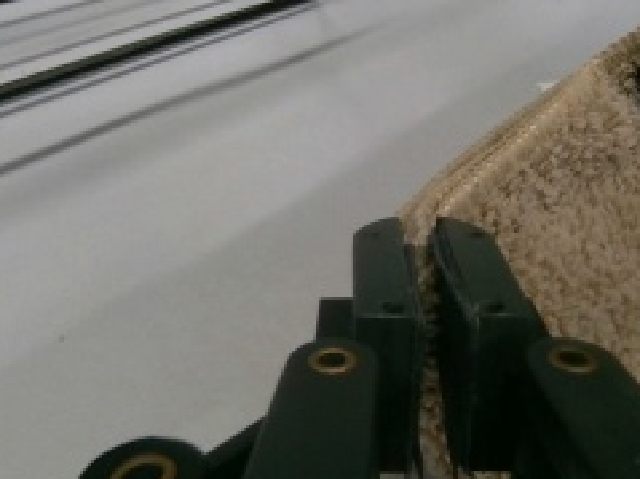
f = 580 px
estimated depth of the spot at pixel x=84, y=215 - 163 millimetres.
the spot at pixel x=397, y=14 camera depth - 242 millimetres.
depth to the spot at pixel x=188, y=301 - 154 millimetres.
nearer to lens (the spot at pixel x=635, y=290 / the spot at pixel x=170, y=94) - The spot at pixel x=635, y=290.
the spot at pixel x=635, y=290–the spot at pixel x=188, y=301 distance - 109 millimetres.
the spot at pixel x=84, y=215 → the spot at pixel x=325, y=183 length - 70 millimetres.
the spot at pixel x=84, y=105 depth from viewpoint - 184 millimetres.
